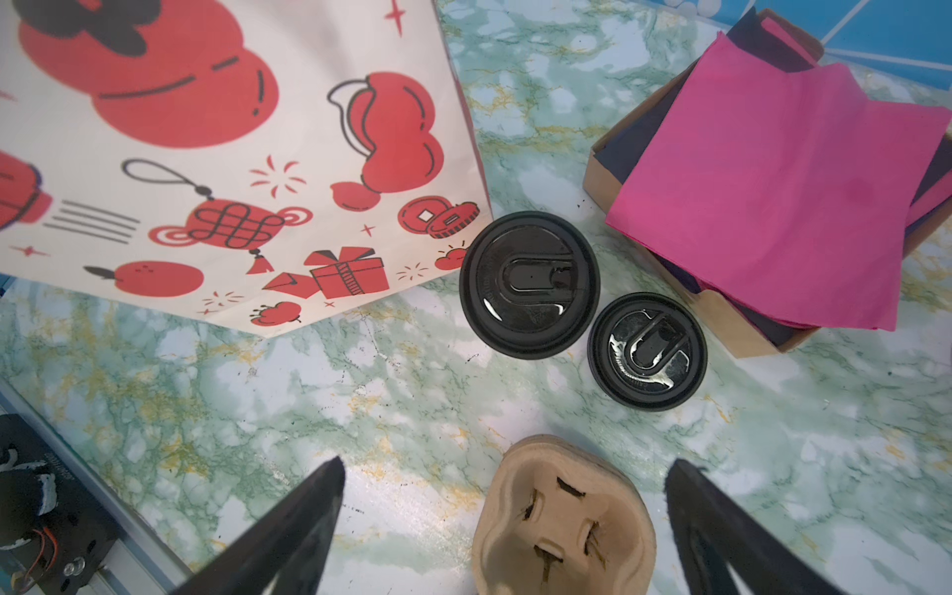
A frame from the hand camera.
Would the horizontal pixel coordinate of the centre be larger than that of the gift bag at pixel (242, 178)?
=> yes
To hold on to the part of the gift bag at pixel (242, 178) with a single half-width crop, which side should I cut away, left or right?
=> right
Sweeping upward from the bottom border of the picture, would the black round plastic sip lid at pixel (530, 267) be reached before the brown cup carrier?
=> no
